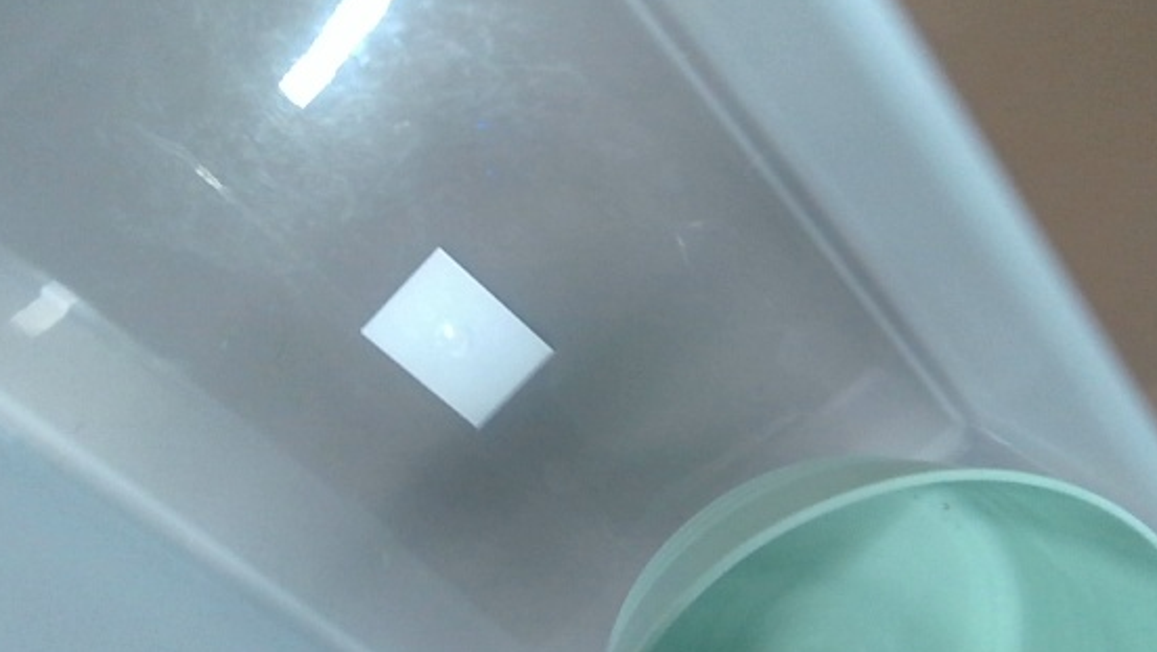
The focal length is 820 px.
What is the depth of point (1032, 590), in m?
0.182
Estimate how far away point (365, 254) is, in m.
0.233
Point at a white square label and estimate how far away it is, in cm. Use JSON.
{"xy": [455, 336], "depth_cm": 24.6}
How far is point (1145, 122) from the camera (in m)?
0.256
